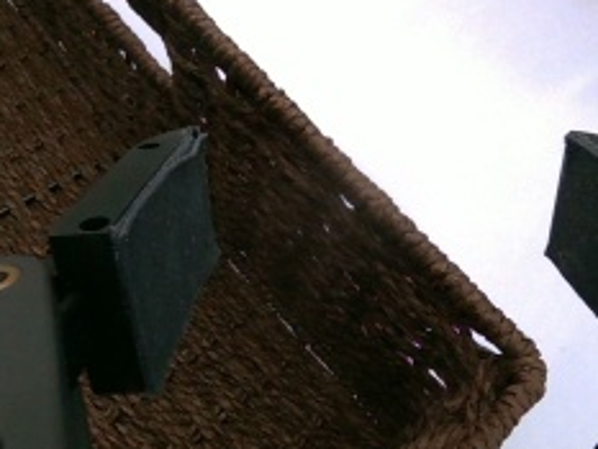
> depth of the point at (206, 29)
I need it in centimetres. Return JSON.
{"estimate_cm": 17.0}
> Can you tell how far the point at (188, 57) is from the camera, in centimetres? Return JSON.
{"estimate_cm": 18.6}
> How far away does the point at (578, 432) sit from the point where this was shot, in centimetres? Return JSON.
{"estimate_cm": 23.8}
